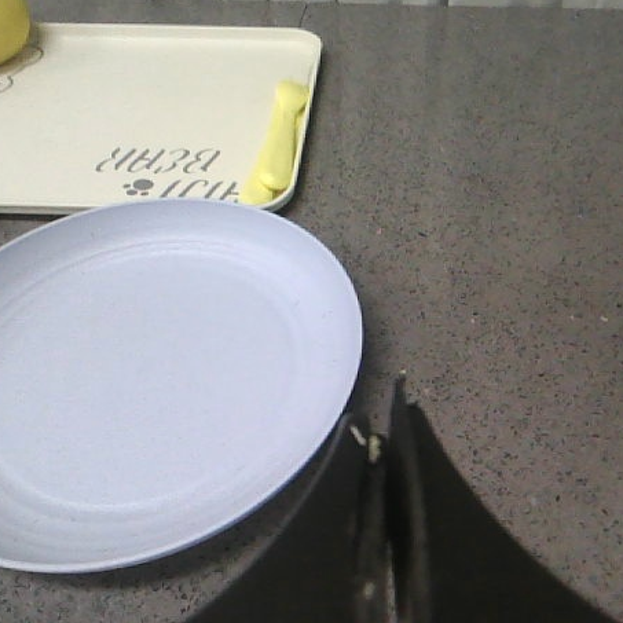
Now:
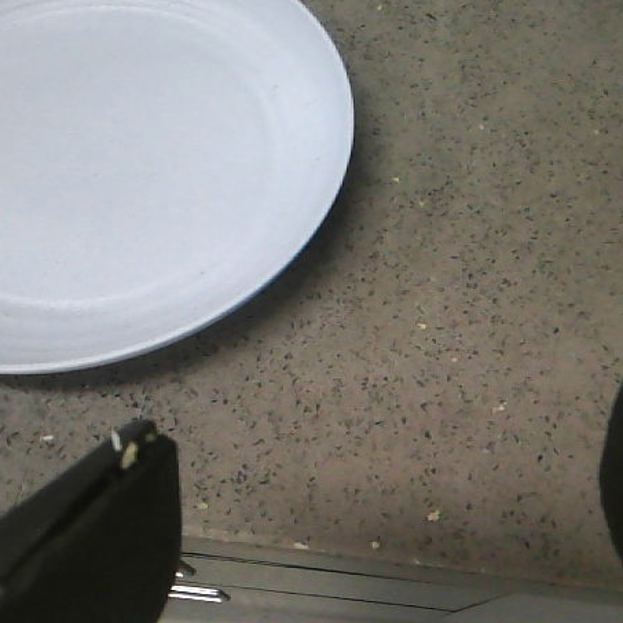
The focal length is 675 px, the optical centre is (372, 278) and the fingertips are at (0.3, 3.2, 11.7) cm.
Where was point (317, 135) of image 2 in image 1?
[332, 340]
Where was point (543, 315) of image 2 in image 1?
[545, 484]
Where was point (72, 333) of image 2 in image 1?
[128, 533]
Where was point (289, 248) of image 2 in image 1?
[313, 441]
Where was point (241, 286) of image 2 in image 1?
[273, 479]
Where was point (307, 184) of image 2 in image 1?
[326, 383]
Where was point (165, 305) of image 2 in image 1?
[209, 501]
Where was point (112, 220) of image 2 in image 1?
[162, 429]
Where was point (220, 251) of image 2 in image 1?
[254, 448]
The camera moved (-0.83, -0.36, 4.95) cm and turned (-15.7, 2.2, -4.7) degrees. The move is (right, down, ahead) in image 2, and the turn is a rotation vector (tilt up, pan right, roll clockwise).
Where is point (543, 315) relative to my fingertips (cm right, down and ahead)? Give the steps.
Same point in image 1: (545, 484)
Lens distortion: small
Corrected for the turn = (545, 484) rotated by (15.7, -2.2, 4.7) degrees = (501, 304)
Parallax in x = 501 - 543 = -42 px
Pixels from centre = 501 - 372 = 129 px
Depth = (focal length * move right - pixels from centre * move ahead) / parallax = (675 * (-0.83) - 129 * 4.95) / (-42) = (-560.25 - 638.55) / (-42) = -1198.8 / (-42) = 28.5 cm
Right of the camera = (x - centre x) * depth / focal length = (543 - 372) * 28.5 / 675 = 7.2 cm
Down from the camera = (y - centre y) * depth / focal length = (315 - 278) * 28.5 / 675 = 1.6 cm
From the fingertips = (right, down, depth) - fingertips = (7.2, 1.6, 28.5) - (0.3, 3.2, 11.7) = (6.9, -1.6, 16.8) cm
Between the fingers? no
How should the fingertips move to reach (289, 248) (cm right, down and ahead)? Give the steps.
Same point in image 1: (313, 441)
Lens distortion: small
Corrected for the turn = (313, 441) rotated by (15.7, -2.2, 4.7) degrees = (283, 247)
Parallax in x = 283 - 289 = -6 px, too small to triangulate
Depth ≈ 25.7 cm
Right of the camera = (x - centre x) * depth / focal length = (289 - 372) * 25.7 / 675 = -3.2 cm
Down from the camera = (y - centre y) * depth / focal length = (248 - 278) * 25.7 / 675 = -1.1 cm
From the fingertips = (right, down, depth) - fingertips = (-3.2, -1.1, 25.7) - (0.3, 3.2, 11.7) = (-3.5, -4.3, 14.0) cm
Between the fingers? no
